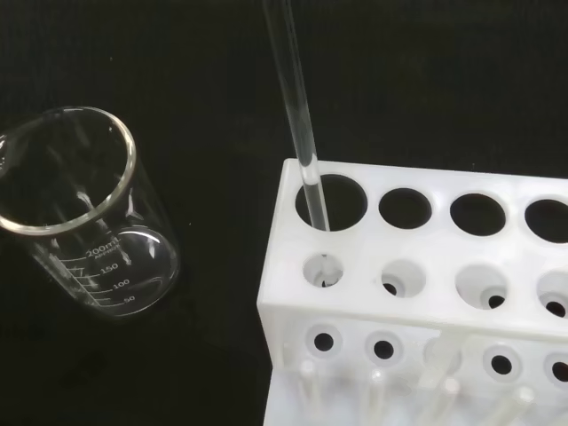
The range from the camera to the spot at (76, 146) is 26.4 cm.
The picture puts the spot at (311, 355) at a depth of 27.5 cm.
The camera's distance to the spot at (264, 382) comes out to 27.6 cm.
